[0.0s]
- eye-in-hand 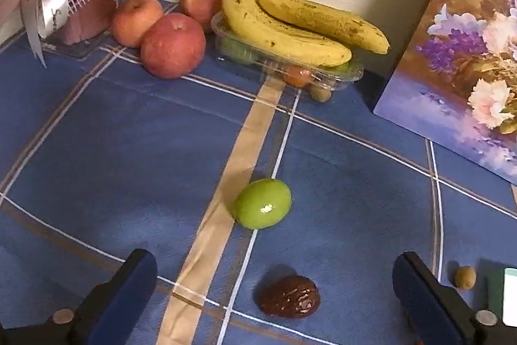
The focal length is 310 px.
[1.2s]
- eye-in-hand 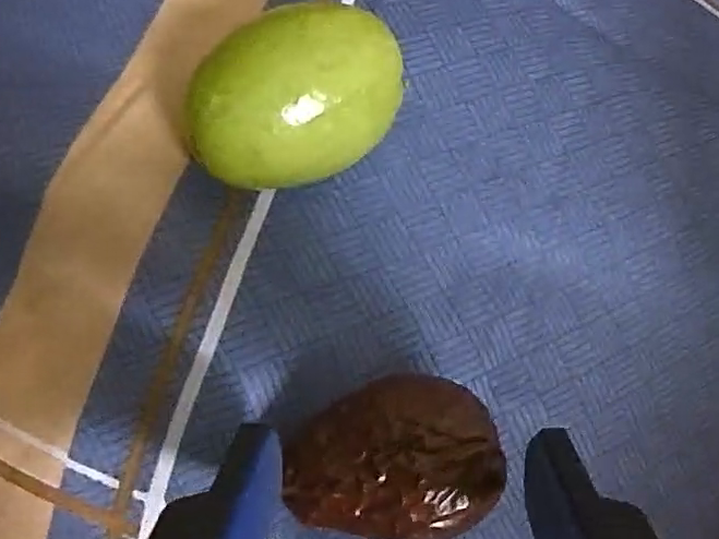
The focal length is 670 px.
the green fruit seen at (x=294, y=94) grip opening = 4.8 cm
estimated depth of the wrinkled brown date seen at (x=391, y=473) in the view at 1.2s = 12.0 cm
